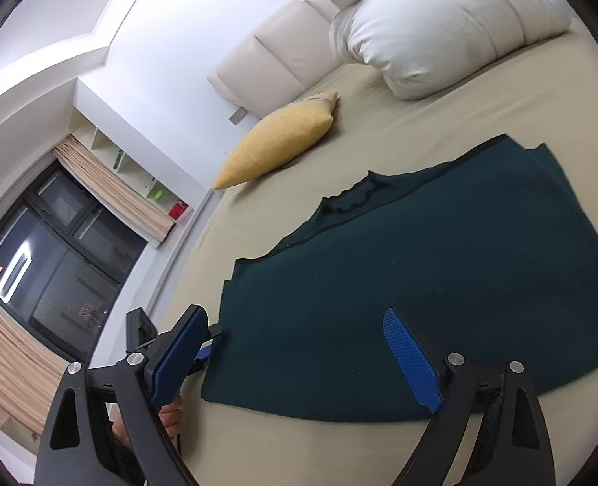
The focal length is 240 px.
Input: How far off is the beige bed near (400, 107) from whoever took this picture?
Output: 17.3 inches.
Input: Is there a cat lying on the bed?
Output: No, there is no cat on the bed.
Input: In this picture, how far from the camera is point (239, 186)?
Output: That's 36.9 inches.
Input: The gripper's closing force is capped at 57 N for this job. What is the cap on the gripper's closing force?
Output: 57 N
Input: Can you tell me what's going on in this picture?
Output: A dark green piece of fabric, possibly a garment, lies spread out on a beige bed between black gripper fingers with blue pads, with pillows, a window and curtains beyond.
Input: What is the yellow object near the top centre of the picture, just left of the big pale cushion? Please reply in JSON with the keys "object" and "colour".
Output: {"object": "pillow", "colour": "yellow"}
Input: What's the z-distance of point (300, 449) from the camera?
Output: Maybe 6.7 inches.
